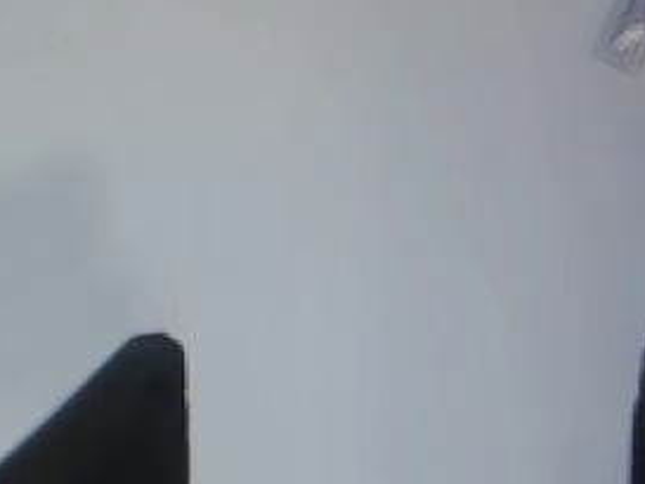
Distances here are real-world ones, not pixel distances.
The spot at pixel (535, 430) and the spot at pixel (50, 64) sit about 20.6 centimeters from each other.
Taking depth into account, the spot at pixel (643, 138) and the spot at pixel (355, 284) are 11.6 centimeters apart.
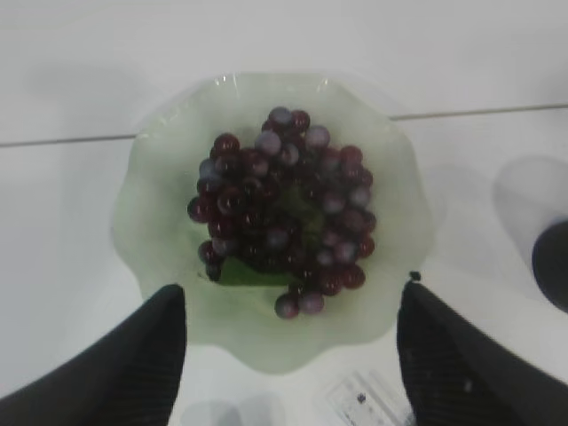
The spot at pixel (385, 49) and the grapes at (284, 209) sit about 19.4 centimeters from each other.
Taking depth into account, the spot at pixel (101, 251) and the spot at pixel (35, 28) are 21.9 centimeters apart.
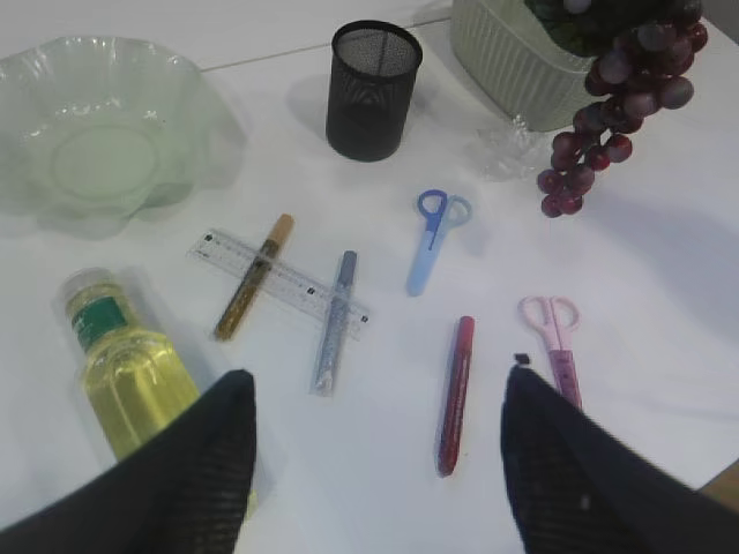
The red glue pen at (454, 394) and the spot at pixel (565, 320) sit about 13.4 centimeters from each other.
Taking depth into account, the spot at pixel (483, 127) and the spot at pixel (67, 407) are 47.4 centimeters apart.
